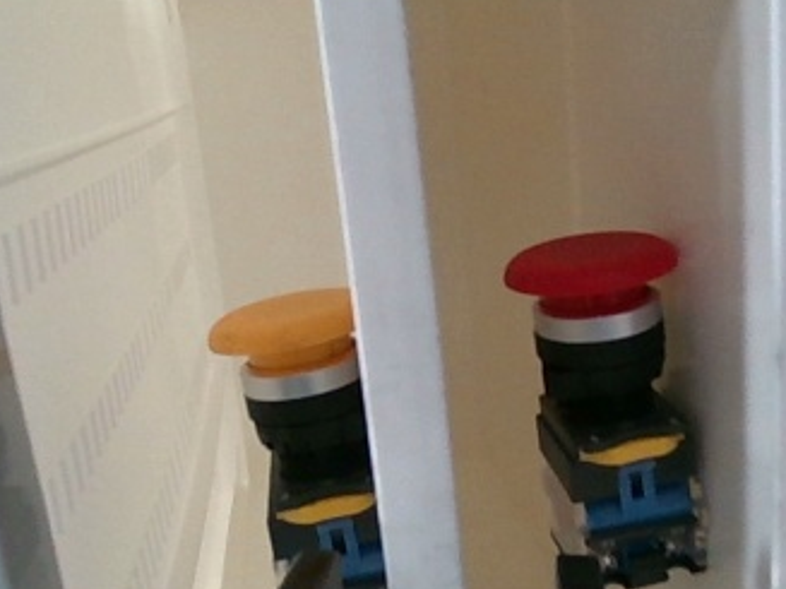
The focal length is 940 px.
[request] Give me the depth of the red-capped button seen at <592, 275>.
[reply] Looks like 201 millimetres.
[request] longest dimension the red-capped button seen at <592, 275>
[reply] close to 35 millimetres
